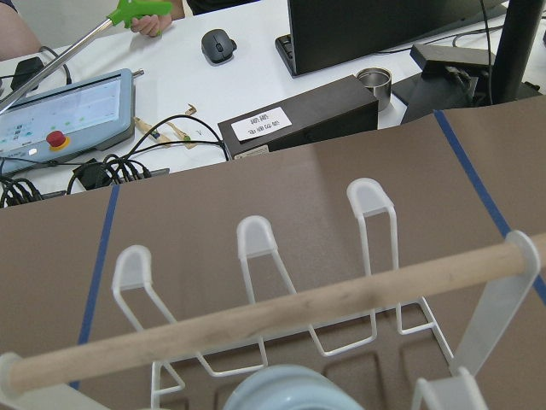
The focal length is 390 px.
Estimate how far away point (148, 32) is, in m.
0.953
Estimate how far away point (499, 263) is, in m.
0.155
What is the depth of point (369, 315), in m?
0.331
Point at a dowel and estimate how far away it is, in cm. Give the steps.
Pixel: (268, 318)
Opposite edges: (10, 380), (522, 257)
Span in pixels = sqrt((522 - 10)^2 + (380 - 257)^2) = 527 px
Physical span: about 20.9 cm
Distance = focal length * physical span / span in pixels = 390 * 20.9 / 527 = 15.5 cm
